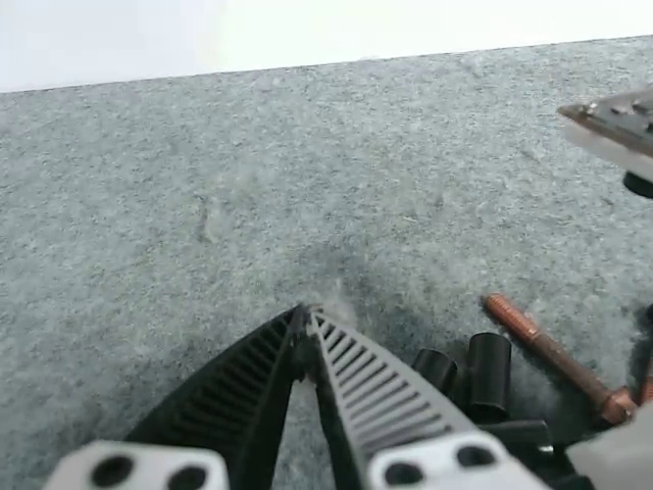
Input: Which lies at the greater depth: the spot at pixel <76, 282> or the sleeves near <489, 361>?
Output: The spot at pixel <76, 282>.
Input: Please give distance of the bolt near <556, 352> from the sleeves near <489, 361>. Measure in m. Roughly is fine.
Output: 0.03m.
Input: Range to the bolt near <556, 352>? Measure in m. Roughly is fine.
Output: 0.20m.
